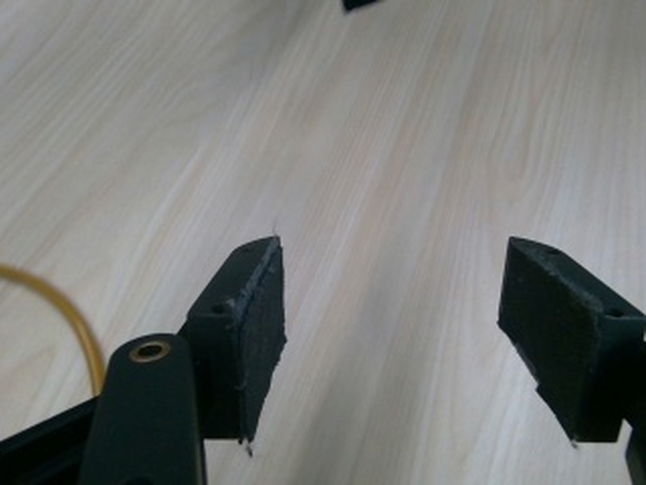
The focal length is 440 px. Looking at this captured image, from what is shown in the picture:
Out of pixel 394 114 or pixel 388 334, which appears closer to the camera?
pixel 388 334

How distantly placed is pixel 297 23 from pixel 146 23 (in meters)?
0.094

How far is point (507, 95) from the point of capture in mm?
242

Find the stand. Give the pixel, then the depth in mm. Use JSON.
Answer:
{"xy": [69, 304], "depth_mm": 193}

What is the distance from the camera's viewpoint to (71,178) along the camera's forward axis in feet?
0.739

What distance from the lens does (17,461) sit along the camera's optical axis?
0.064 m

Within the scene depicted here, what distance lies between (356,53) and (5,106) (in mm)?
196

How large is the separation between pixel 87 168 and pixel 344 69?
0.147m

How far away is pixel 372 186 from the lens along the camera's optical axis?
21.7 cm

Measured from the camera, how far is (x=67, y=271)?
0.202 metres

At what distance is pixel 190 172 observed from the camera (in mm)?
224

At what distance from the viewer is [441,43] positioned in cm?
26.4

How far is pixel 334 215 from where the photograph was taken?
0.210 metres

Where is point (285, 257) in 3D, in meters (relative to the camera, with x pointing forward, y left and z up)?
(0.201, 0.016, -0.007)

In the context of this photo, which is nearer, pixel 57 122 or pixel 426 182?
pixel 426 182

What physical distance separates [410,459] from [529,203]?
0.131 meters

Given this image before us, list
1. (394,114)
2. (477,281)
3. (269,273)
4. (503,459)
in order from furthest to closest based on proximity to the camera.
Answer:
(394,114) → (477,281) → (503,459) → (269,273)

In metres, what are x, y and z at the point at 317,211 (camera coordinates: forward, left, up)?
(0.211, 0.002, 0.015)
